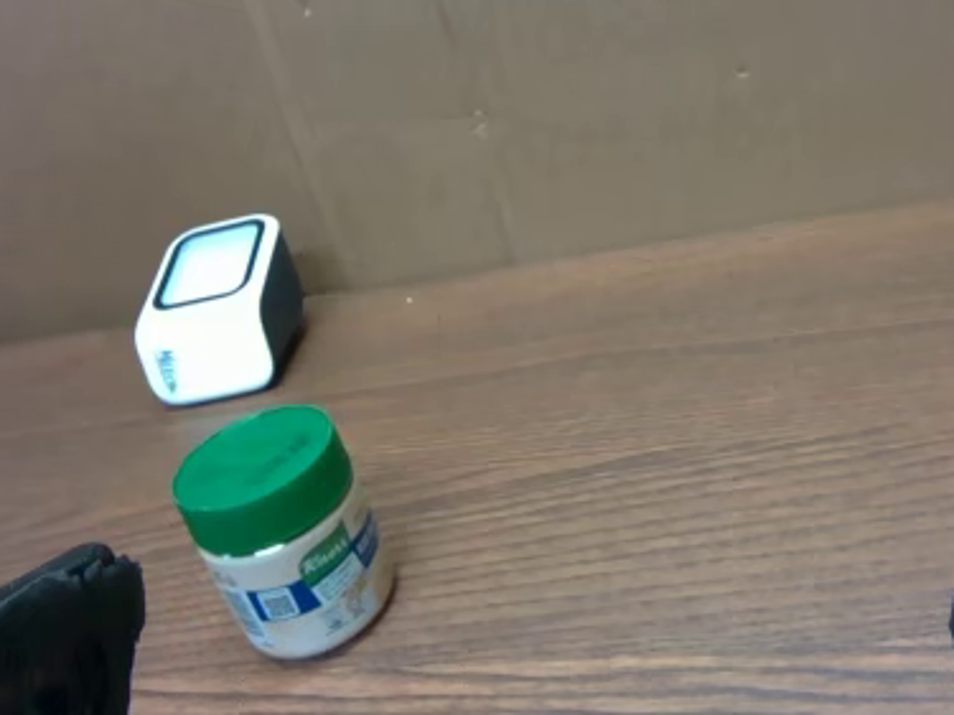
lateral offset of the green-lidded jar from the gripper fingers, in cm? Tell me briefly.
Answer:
Roughly 10.9 centimeters to the left.
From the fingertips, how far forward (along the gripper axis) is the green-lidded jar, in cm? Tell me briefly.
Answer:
17.1 centimeters ahead.
